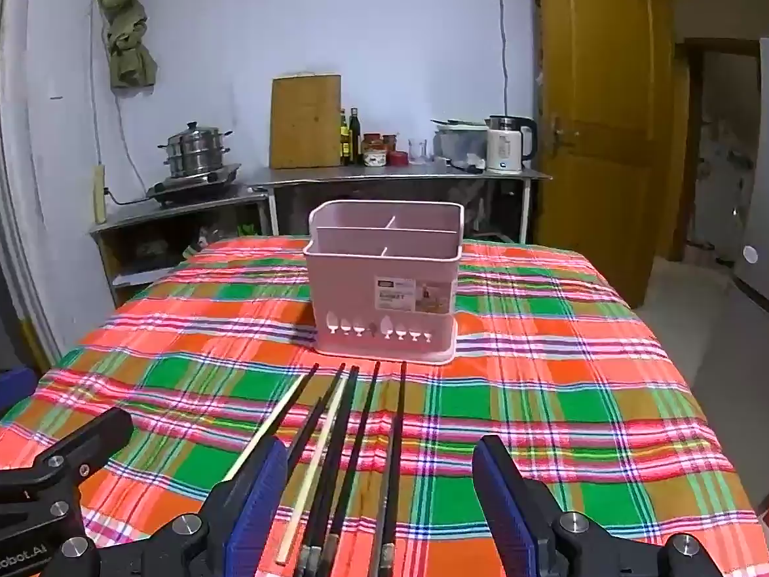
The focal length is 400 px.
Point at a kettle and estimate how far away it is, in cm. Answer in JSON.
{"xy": [504, 156], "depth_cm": 139.0}
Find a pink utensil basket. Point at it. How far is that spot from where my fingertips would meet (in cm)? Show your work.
Where the fingertips would meet: at (380, 454), depth: about 12.9 cm
Pink utensil basket: at (380, 262), depth: about 35.5 cm
Forward = object depth - fingertip depth = 35.5 - 12.9 = 22.6 cm
Right of the fingertips: about 0.3 cm
Down from the fingertips: about -10.8 cm
Distance = sqrt(forward^2 + right^2 + down^2) = sqrt(22.6^2 + 0.3^2 + (-10.8)^2) = 25.0 cm
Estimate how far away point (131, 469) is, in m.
0.28
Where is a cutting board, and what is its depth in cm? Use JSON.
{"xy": [304, 103], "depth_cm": 154.6}
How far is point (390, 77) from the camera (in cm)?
156.1
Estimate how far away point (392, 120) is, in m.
1.67
